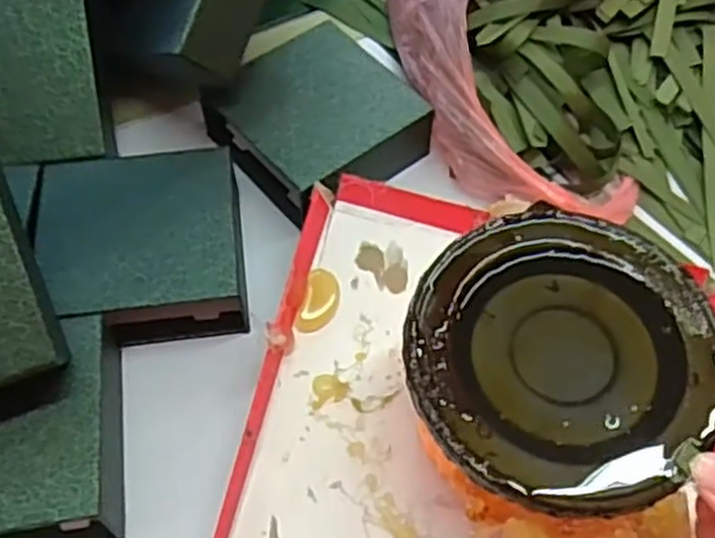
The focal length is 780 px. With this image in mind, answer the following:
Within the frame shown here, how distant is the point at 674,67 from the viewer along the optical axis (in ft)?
1.440

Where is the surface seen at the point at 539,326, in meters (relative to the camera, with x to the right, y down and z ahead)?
(0.069, 0.022, 0.293)

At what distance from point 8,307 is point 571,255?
0.214 m

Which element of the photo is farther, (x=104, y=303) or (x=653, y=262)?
(x=104, y=303)

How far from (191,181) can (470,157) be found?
0.145m

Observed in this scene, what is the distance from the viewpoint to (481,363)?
28.4 cm

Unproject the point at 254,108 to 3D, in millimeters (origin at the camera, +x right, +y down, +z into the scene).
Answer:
(-54, -84, 408)

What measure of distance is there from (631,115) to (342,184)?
0.178m

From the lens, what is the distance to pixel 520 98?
415 millimetres

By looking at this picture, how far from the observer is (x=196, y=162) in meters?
0.389

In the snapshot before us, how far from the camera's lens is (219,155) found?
0.392 m

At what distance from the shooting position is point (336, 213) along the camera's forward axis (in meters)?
0.386

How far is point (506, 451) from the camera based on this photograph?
0.261m

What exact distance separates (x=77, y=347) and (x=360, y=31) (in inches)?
10.74

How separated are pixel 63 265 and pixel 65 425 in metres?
0.076

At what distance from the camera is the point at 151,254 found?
35.9 centimetres

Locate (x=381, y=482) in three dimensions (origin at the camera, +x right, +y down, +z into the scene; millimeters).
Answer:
(10, 90, 328)

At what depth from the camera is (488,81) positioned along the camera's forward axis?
1.390ft

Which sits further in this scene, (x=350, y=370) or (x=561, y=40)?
(x=561, y=40)

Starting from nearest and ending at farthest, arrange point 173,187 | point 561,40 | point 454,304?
point 454,304
point 173,187
point 561,40

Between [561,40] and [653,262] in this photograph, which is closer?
[653,262]

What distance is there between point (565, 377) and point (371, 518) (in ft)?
0.336

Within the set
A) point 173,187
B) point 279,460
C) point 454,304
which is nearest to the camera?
point 454,304
